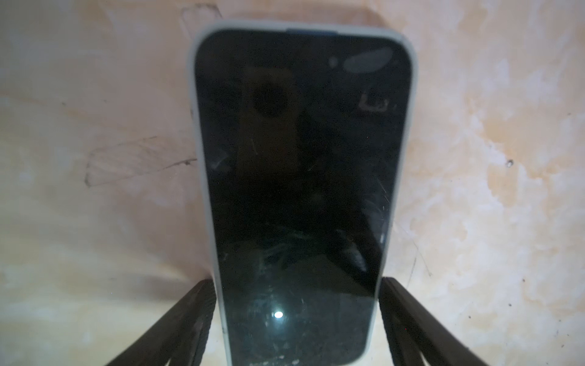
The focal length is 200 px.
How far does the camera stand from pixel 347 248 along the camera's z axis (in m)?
0.084

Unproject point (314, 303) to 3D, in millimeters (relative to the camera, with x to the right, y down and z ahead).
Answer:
(9, 53, 91)

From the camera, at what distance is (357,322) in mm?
99

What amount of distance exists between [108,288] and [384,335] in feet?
0.469

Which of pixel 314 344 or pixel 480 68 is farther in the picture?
pixel 314 344

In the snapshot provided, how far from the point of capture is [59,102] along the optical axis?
64mm

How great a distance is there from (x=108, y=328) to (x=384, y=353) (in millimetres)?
149

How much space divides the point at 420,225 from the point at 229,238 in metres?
0.088

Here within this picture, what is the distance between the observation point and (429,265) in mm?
108

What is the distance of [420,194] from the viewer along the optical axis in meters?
0.093

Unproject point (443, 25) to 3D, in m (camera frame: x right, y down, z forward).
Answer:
(0.053, -0.049, 0.072)

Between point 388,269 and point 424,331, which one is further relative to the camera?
point 388,269

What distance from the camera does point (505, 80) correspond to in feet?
0.269

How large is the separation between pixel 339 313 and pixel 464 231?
74 millimetres

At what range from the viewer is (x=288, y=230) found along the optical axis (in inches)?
3.08

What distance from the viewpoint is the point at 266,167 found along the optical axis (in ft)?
0.230

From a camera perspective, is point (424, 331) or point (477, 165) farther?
point (477, 165)

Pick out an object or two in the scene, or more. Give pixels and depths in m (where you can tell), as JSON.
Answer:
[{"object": "table", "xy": [94, 237], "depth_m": 0.079}, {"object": "pale phone case", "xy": [253, 25]}]
